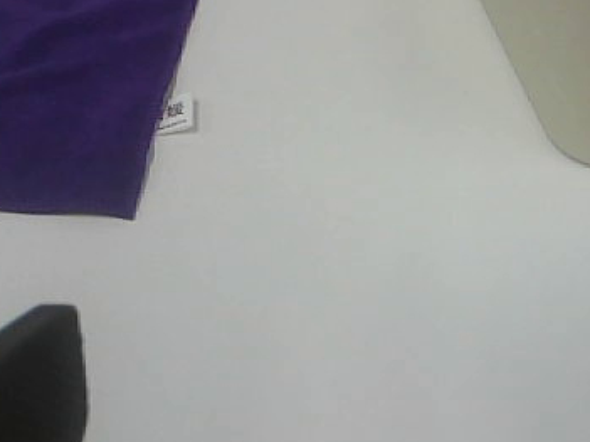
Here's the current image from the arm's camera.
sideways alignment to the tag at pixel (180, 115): 10.1 centimeters to the left.
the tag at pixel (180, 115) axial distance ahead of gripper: 33.6 centimeters.
